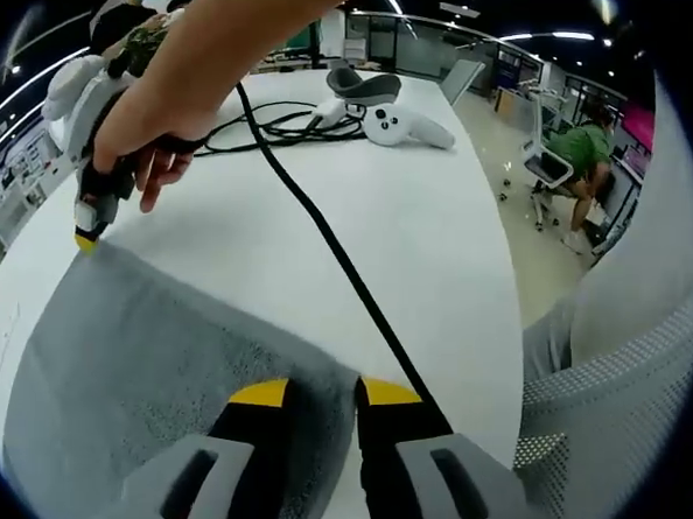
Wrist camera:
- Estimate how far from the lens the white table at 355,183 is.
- 25.0 centimetres
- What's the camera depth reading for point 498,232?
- 21.3 centimetres
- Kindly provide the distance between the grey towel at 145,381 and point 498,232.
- 32.1 centimetres
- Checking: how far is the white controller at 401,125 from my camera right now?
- 29.9 centimetres
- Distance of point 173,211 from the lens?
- 22.1 centimetres
